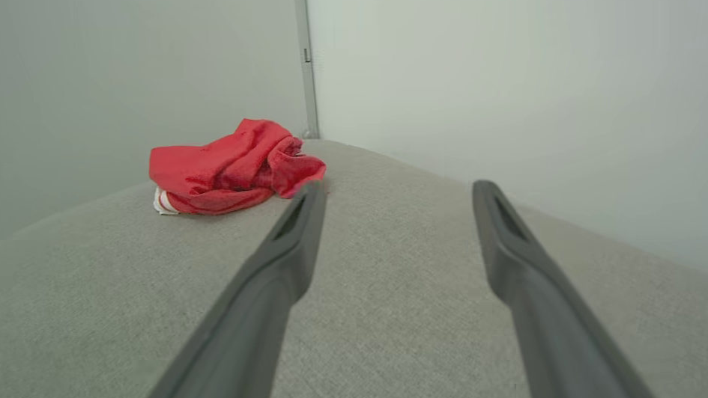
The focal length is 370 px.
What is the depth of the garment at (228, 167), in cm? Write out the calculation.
True size ~ 16.4 cm
Edge pixels: (157, 185), (300, 150)
Apparent size = sqrt((300 - 157)**2 + (185 - 150)**2) = 147 px
Depth = focal length * true size / apparent size = 370 * 16.4 / 147 = 41.3 cm
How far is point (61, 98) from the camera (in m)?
0.629
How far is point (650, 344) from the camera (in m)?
0.252
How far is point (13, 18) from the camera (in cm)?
55.2
